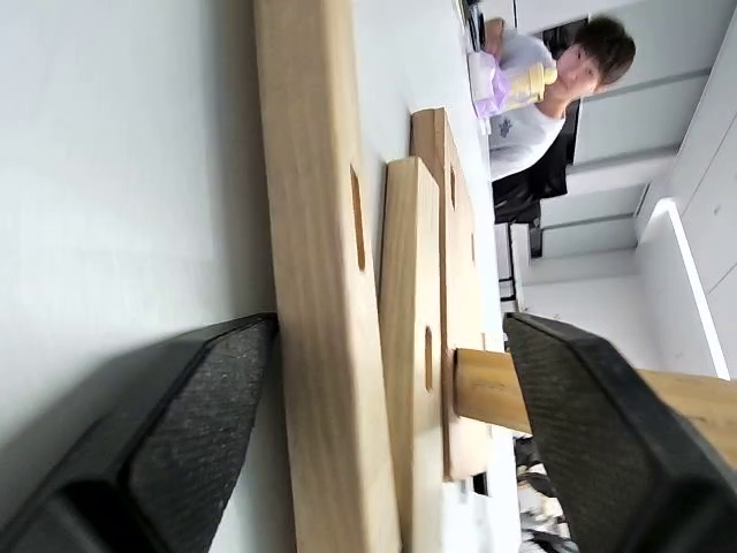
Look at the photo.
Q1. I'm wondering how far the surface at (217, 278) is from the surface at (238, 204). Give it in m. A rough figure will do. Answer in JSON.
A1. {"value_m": 0.02}

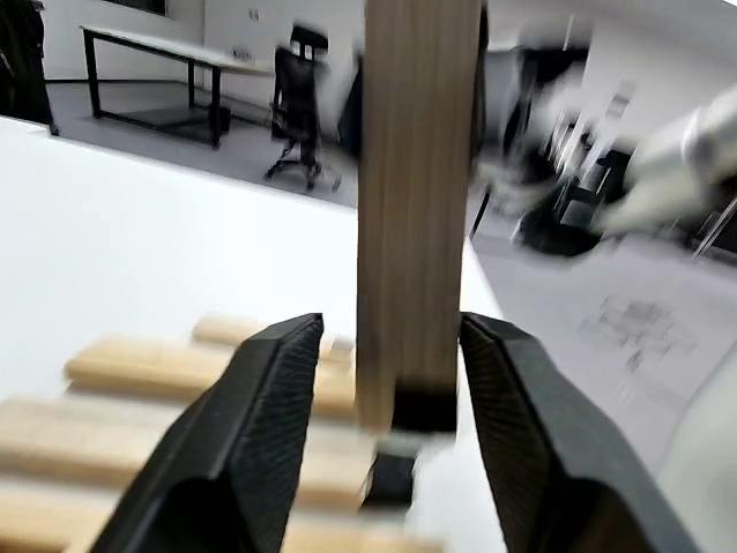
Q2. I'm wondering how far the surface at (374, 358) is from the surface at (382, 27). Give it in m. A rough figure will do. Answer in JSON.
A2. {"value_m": 0.08}

